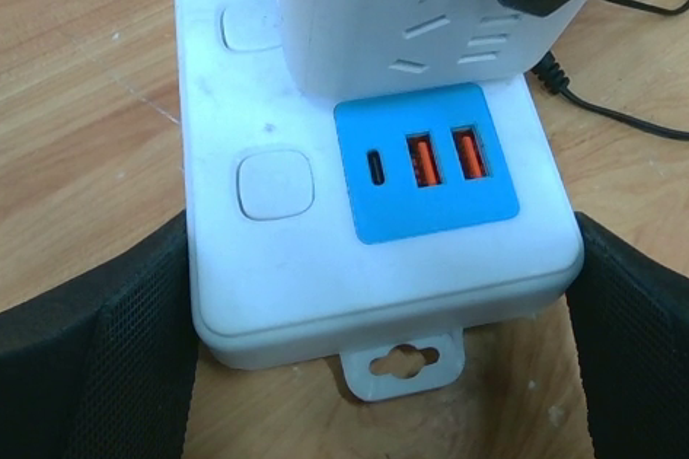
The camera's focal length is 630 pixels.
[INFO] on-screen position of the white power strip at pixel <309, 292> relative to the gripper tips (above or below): Below
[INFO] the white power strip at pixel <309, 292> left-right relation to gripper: Left
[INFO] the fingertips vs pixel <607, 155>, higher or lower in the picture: Lower
